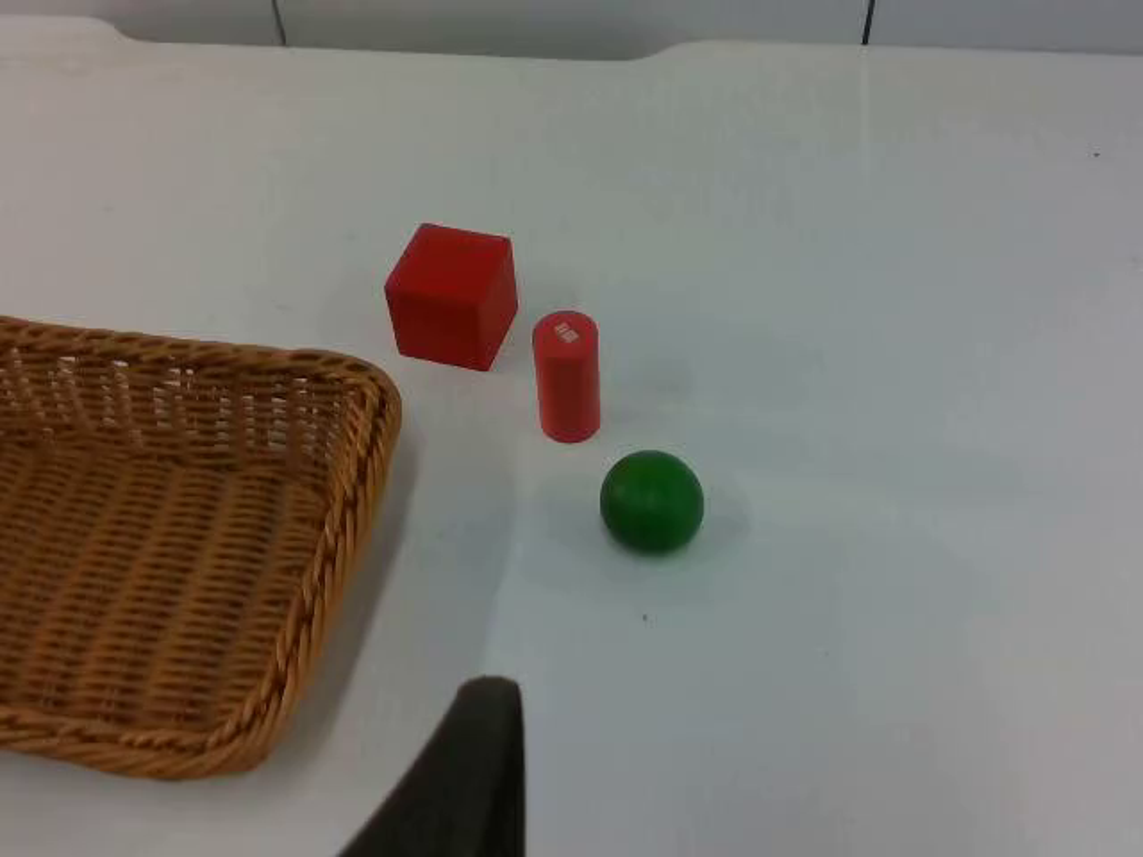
Counting sideways only, which of the green ball or the red block seen at 450,290 sits farther from the left side of the frame?
the green ball
After a quarter turn clockwise of the image, which of the green ball or the red block seen at 450,290 lies closer to the left edge?
the green ball
If the green ball and the red block seen at 450,290 swapped places, would the green ball end up farther left in the picture?
yes
For a loop over y counting down from height-1 in top-left-origin pixel coordinates, which is reached first, the green ball or the red block seen at 450,290?
the green ball
